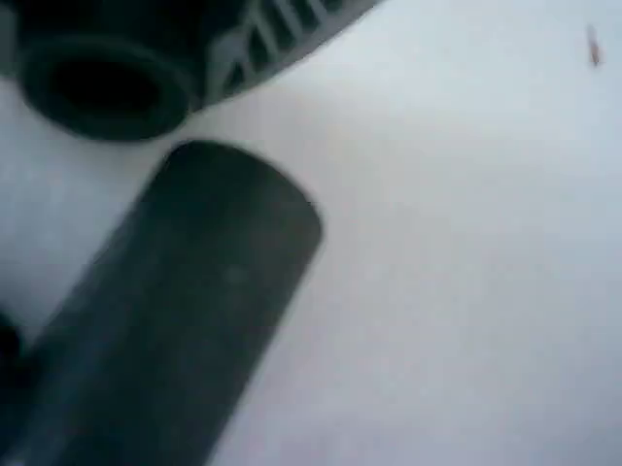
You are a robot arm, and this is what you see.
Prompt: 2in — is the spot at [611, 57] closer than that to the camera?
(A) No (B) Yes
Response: A

